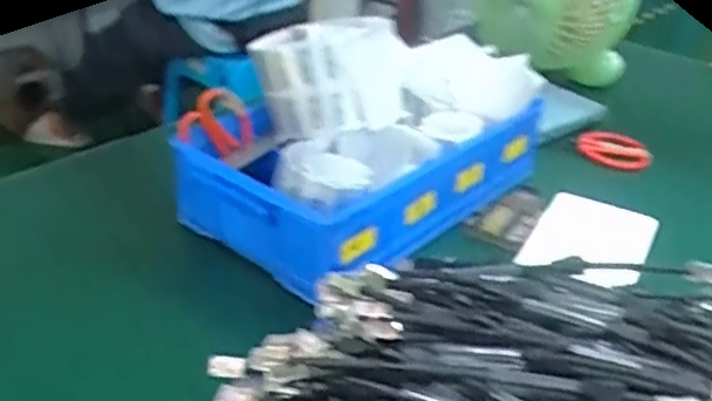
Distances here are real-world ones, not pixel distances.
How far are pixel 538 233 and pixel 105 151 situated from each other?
62.6cm

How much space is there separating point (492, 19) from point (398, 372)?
2.619ft

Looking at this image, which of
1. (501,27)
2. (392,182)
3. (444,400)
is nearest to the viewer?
(444,400)

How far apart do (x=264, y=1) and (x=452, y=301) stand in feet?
5.480

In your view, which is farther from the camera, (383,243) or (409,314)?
(383,243)

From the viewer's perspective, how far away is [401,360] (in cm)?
42.3

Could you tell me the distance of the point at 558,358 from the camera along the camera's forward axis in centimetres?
43.5

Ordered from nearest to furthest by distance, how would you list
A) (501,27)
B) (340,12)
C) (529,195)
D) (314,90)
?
(314,90), (529,195), (340,12), (501,27)

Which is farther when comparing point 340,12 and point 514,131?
point 340,12

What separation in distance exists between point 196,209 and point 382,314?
0.915 ft

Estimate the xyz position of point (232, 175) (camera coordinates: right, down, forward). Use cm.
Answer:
(-12.4, -2.5, 72.4)

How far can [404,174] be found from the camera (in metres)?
0.622

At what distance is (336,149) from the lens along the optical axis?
670 millimetres

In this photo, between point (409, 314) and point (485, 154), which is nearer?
point (409, 314)

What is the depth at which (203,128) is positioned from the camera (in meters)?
0.701

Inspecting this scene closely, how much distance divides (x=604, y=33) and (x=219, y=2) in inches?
46.67

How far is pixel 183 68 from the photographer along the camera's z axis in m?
2.447

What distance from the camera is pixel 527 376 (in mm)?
426

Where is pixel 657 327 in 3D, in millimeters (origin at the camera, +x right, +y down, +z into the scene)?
(196, 82, 468)

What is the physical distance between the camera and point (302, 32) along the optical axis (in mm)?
679

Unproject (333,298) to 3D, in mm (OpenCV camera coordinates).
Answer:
(-16, 68, 502)

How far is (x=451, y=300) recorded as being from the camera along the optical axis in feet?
1.605

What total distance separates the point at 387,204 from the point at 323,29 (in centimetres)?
18.0
